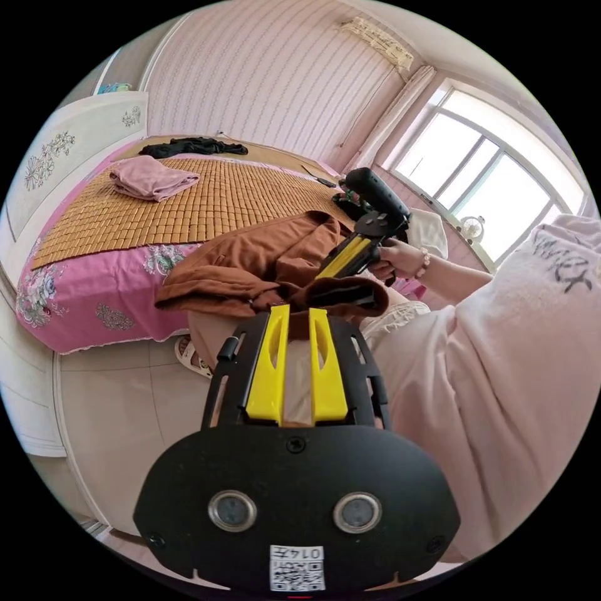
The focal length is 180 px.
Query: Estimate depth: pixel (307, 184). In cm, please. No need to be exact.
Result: 105 centimeters.
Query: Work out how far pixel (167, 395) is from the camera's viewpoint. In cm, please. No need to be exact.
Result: 57 centimeters.
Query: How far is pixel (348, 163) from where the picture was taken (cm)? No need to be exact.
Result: 206 centimeters.
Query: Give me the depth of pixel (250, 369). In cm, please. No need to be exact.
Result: 8 centimeters.
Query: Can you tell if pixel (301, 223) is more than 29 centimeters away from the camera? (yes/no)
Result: Yes.
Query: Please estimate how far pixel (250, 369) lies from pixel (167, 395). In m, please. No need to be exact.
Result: 0.83 meters.
